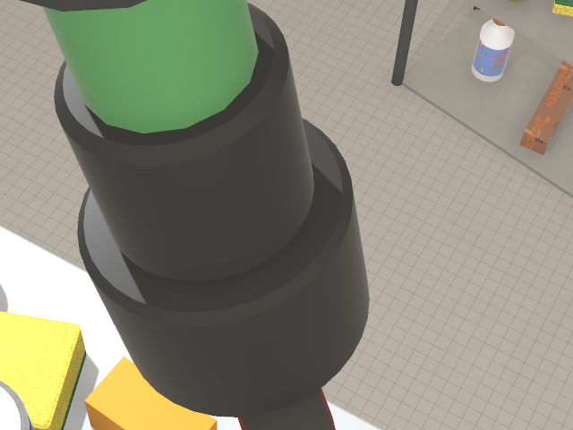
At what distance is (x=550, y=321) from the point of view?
1756 millimetres

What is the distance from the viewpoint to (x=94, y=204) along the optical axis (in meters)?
0.296

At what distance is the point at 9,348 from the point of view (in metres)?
0.689

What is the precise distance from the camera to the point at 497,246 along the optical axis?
183.2cm

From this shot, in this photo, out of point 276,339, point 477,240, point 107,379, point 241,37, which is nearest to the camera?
point 241,37

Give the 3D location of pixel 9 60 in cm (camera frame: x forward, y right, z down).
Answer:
(202.1, -50.4, -28.1)

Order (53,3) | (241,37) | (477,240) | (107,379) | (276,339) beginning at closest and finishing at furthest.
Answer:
(53,3) → (241,37) → (276,339) → (107,379) → (477,240)

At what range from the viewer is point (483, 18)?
211.7 centimetres

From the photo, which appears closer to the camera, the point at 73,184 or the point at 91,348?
the point at 91,348

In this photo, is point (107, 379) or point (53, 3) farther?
point (107, 379)

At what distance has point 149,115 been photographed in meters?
0.235

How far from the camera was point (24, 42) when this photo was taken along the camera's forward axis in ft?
6.718

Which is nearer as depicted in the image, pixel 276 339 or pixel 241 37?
pixel 241 37

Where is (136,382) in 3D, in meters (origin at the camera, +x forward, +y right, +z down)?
(0.678, -0.091, 0.102)

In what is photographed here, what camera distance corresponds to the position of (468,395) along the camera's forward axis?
1.677 m

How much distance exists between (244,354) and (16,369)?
0.432m

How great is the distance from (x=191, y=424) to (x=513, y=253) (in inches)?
48.78

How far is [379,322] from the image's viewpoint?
5.719ft

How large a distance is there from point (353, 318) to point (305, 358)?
0.020m

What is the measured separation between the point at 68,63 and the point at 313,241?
7.8cm

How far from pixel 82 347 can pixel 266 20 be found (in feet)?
1.617

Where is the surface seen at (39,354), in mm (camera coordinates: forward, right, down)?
(688, -153, 86)
